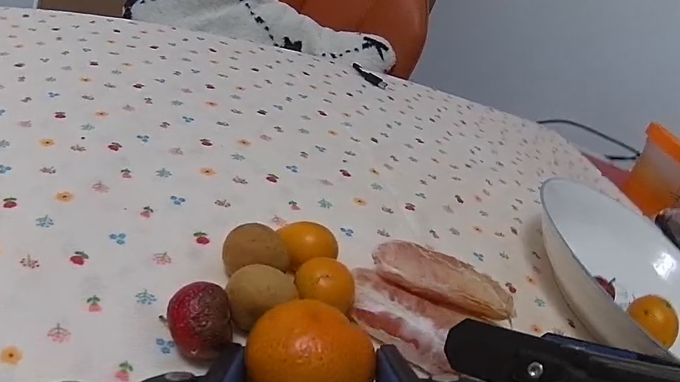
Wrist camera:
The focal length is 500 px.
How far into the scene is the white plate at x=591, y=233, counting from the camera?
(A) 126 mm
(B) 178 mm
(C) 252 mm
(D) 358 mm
(D)
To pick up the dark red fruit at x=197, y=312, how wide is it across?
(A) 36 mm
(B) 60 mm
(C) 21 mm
(C)
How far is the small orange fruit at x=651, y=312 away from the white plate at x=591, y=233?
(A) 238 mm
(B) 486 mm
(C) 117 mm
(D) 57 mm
(C)
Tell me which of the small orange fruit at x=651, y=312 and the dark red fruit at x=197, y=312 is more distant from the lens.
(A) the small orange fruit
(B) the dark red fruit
(A)
